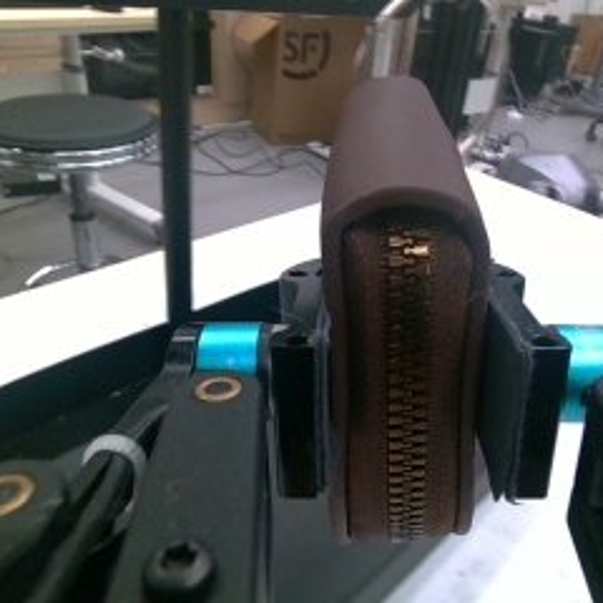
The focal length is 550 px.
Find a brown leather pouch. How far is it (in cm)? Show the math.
Position in the image: (405, 244)
Edges: (327, 309), (486, 309)
Apparent size = 486 - 327 = 159 px
Real size ≈ 2.5 cm
Distance = focal length × real size / apparent size = 550 × 2.5 / 159 = 8.6 cm
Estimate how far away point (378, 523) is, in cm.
9.9
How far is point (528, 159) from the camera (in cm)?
192.7
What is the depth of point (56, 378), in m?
0.230
